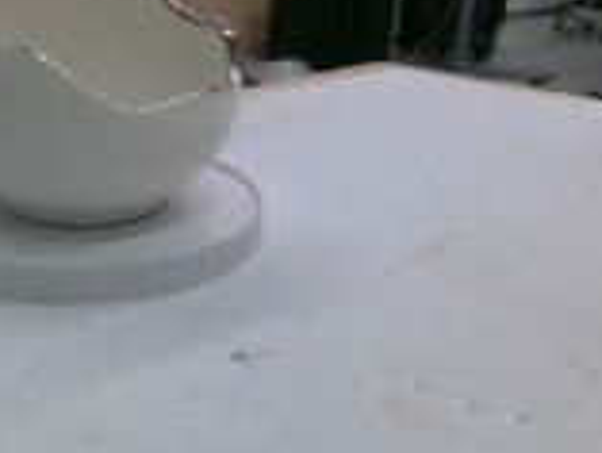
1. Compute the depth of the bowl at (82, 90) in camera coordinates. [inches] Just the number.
11
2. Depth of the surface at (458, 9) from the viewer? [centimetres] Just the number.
390
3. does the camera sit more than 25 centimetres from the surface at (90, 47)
yep
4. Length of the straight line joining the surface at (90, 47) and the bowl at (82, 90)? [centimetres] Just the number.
10
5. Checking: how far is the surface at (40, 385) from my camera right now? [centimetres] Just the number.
25
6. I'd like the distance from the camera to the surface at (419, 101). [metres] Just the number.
0.66
